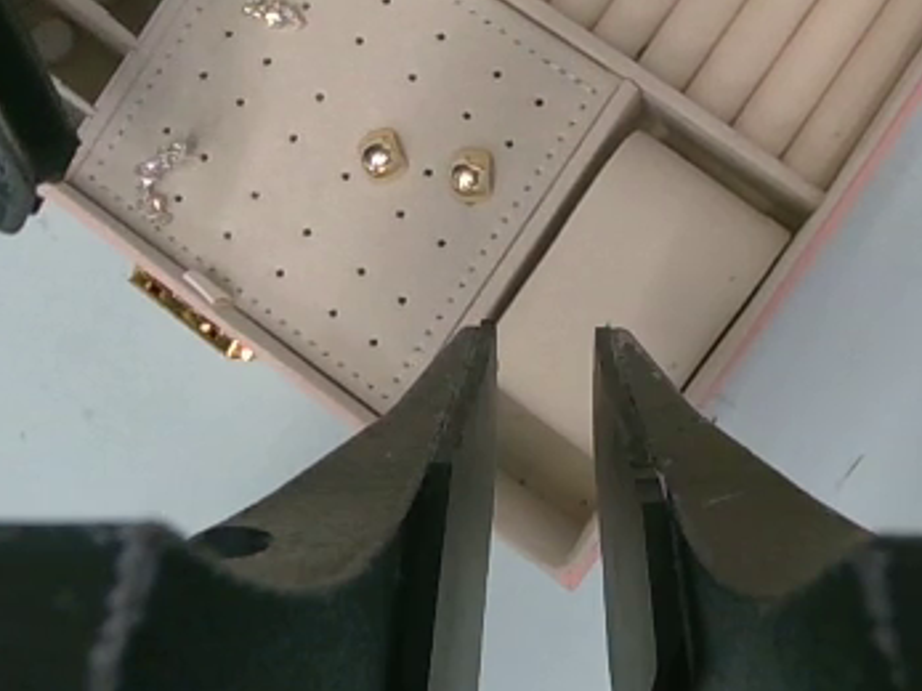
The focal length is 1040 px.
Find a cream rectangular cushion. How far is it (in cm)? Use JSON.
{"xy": [660, 256], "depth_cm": 22.9}
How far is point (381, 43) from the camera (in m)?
0.247
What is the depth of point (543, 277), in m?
0.236
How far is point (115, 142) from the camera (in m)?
0.253
